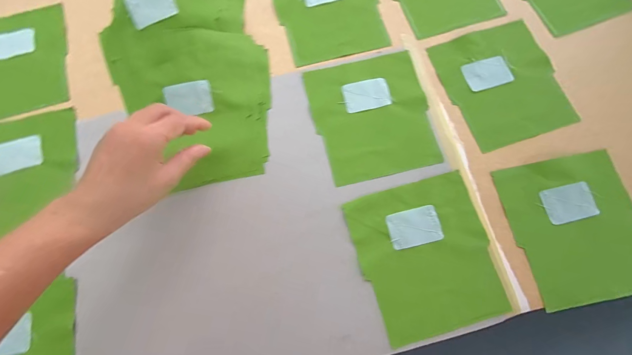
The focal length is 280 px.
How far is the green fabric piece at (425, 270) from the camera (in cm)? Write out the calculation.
Endpoints: (400, 185), (449, 331)
Real span ≈ 17.9 cm
Span in the image = √((449 − 400)² + (331 − 185)²) = 154 px
Depth = focal length × real span ÷ span in the image = 280 × 17.9 ÷ 154 = 32.5 cm
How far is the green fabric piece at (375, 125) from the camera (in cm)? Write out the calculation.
Endpoints: (361, 60), (388, 175)
Real span ≈ 15.7 cm
Span in the image = √((388 − 361)² + (175 − 60)²) = 118 px
Depth = focal length × real span ÷ span in the image = 280 × 15.7 ÷ 118 = 37.3 cm
